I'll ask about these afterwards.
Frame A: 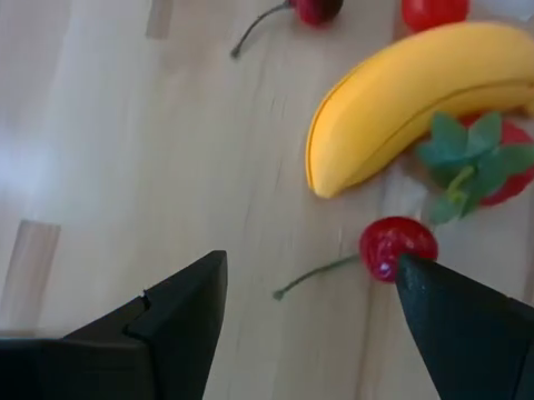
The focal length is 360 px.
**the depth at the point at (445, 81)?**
11.7 cm.

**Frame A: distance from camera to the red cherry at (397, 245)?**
12.2 cm.

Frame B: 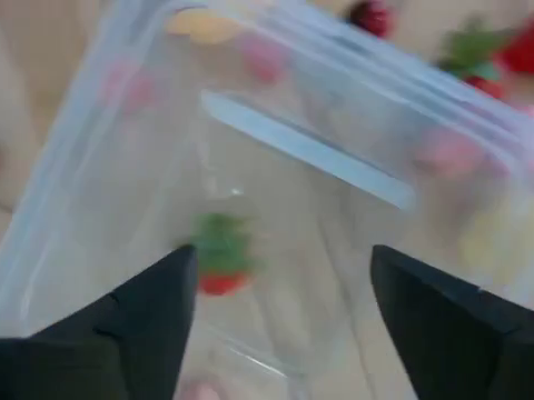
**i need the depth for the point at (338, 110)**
18.8 cm.

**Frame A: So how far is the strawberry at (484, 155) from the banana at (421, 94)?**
2.9 cm.

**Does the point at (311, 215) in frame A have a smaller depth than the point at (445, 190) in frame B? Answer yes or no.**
Yes.

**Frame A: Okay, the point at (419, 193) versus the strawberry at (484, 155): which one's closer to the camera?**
The strawberry at (484, 155).

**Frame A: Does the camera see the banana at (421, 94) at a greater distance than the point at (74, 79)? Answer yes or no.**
No.

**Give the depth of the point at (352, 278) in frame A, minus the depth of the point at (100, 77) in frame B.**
-4.9 cm.

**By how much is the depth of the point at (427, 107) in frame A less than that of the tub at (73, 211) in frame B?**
7.7 cm.

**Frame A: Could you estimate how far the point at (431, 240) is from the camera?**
12.2 cm.

